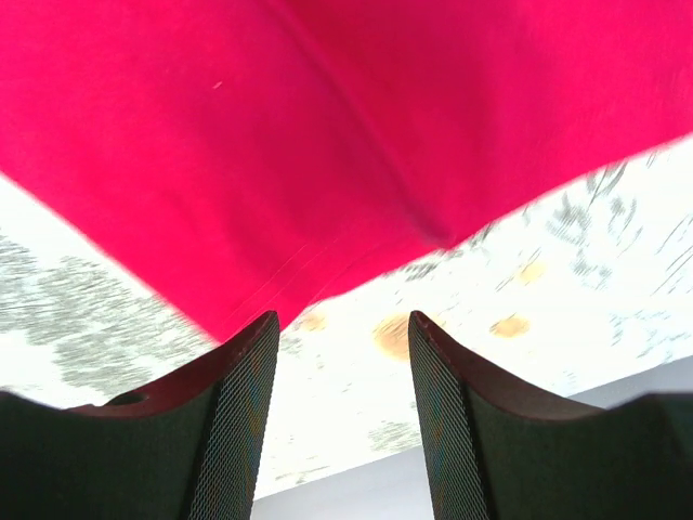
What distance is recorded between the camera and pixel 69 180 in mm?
164

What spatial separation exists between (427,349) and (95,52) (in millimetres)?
139

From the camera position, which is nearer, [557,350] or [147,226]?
[147,226]

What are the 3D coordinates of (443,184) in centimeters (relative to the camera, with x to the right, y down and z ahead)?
(3.8, -3.2, 16.7)

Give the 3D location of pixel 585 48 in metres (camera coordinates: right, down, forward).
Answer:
(0.077, -0.070, 0.135)

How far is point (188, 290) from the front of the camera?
202mm

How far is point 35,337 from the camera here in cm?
22.4

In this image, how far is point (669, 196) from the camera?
0.579ft

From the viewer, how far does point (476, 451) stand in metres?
0.069

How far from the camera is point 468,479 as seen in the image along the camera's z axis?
0.074 m

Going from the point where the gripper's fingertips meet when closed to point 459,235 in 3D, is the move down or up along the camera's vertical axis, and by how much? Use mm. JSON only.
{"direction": "up", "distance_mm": 32}

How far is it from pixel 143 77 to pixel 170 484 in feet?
0.429

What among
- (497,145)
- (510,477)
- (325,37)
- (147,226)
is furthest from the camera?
(147,226)

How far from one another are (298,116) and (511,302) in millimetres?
139

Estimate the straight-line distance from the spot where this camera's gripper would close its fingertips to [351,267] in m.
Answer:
0.050

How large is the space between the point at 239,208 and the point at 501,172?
0.105 metres

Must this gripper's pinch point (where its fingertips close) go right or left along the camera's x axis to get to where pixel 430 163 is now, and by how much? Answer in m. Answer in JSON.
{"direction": "right", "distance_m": 0.033}

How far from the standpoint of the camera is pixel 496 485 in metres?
0.062

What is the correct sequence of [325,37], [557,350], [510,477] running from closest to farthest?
[510,477] < [325,37] < [557,350]

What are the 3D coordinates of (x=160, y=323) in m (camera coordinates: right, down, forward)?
(-0.096, 0.030, 0.219)

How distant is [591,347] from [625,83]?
5.99 inches

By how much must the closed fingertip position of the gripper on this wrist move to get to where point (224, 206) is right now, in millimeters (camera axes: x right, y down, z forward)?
(-48, -43, 24)

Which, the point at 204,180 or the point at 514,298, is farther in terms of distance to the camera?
the point at 514,298

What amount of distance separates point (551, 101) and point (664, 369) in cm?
20.1

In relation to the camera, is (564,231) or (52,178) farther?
(564,231)

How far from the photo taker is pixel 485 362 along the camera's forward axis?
0.318 feet

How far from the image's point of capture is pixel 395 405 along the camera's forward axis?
0.272 meters
